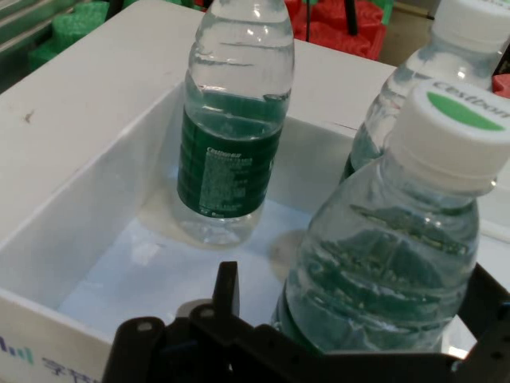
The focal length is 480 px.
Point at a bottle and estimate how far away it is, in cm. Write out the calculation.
Position in the image: (376, 282)
Edges: (333, 194), (475, 249)
Span in pixels = √((475 - 333)² + (249 - 194)²) = 152 px
Actual span ≈ 4.8 cm
Distance = focal length × actual span / span in pixels = 480 × 4.8 / 152 = 15.2 cm
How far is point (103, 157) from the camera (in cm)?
26.4
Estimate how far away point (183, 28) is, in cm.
57.9
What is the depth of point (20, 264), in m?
0.23
